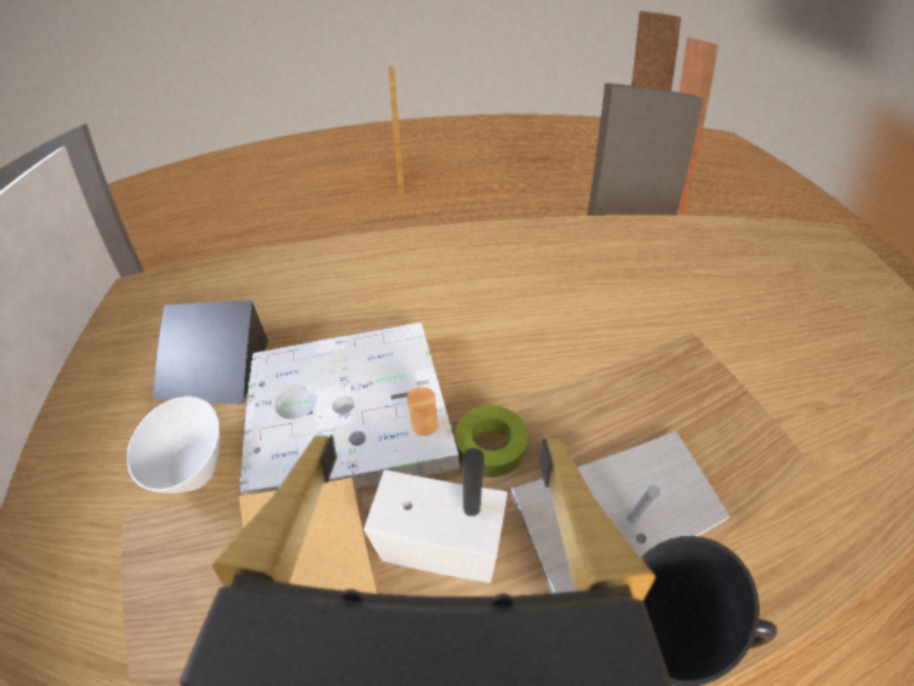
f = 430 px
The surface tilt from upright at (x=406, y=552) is 0°.
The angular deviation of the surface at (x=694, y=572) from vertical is 0°.
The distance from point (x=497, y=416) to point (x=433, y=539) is 13.8cm.
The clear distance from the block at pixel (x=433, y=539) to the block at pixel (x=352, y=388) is 2.5cm.
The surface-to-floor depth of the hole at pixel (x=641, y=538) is 0.6cm.
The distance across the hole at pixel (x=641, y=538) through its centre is 0.9cm.
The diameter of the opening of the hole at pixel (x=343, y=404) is 2.1cm.
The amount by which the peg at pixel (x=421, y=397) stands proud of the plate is 3.6cm.
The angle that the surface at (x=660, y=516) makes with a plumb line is 90°.
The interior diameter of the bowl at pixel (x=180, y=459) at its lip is 9.3cm.
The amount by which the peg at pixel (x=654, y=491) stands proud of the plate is 4.5cm.
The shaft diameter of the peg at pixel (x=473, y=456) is 1.0cm.
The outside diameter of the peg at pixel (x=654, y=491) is 1.0cm.
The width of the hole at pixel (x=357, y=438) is 1.4cm.
